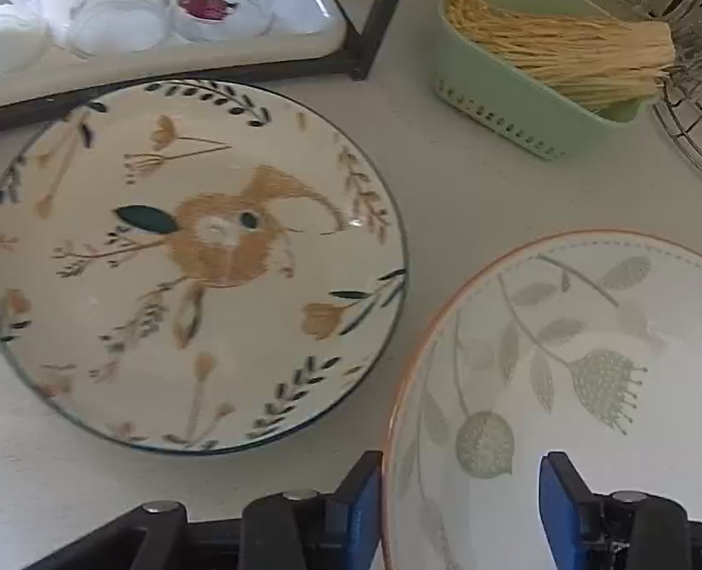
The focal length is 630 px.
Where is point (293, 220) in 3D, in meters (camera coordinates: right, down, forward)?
(-0.027, -0.030, 0.296)

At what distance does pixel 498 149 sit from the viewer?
36.9cm

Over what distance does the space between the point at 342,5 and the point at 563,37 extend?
0.152 metres

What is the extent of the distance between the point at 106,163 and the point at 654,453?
0.263 m

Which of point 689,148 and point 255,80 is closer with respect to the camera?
point 255,80

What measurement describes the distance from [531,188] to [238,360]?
0.203 meters

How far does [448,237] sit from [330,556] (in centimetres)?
24.2

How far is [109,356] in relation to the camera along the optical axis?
0.241 m

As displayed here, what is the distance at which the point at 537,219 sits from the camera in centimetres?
34.7

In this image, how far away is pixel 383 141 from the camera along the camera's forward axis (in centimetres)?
34.7

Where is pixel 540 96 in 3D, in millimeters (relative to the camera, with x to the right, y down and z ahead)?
(98, -102, 318)

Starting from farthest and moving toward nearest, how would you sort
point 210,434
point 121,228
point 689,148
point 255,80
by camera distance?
point 689,148 > point 255,80 > point 121,228 > point 210,434

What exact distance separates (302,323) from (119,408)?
0.086 metres

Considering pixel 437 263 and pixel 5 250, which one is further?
pixel 437 263

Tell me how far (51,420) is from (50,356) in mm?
25

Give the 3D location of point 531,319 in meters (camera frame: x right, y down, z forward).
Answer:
(0.056, 0.011, 0.193)

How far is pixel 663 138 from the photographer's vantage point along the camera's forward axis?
1.424 feet

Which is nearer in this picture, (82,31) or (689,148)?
(82,31)

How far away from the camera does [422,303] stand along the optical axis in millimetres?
297

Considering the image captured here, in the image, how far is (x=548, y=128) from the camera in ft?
1.111

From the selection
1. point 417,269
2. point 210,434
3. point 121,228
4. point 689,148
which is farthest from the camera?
point 689,148

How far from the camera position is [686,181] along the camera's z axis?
0.415m

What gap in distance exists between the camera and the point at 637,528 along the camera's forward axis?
0.084m
